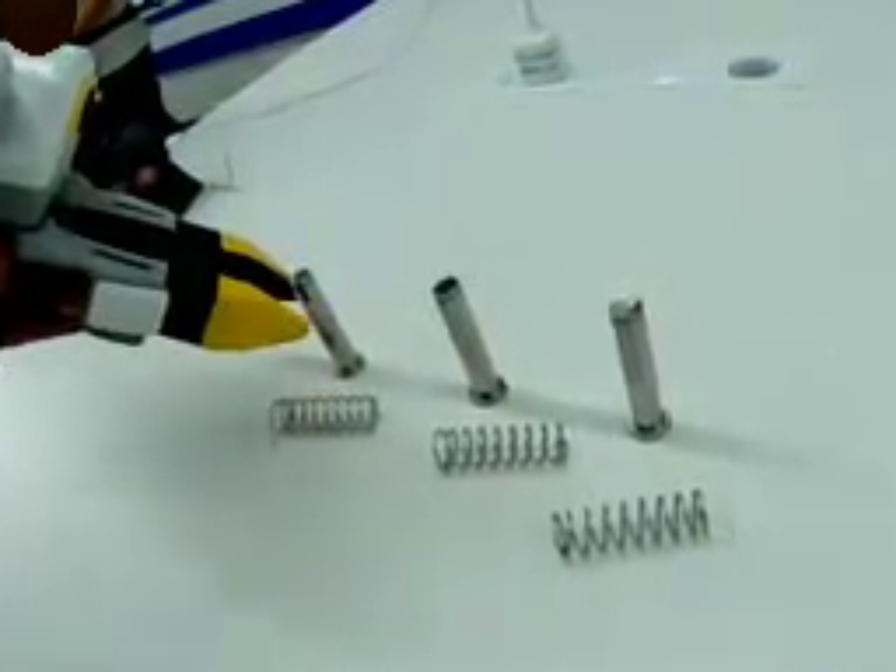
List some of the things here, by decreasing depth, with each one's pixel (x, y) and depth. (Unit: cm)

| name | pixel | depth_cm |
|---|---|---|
| metal spring | [295, 414] | 34.7 |
| metal rod | [484, 383] | 30.1 |
| metal spring | [481, 446] | 28.4 |
| metal rod | [628, 316] | 23.0 |
| metal spring | [659, 519] | 22.2 |

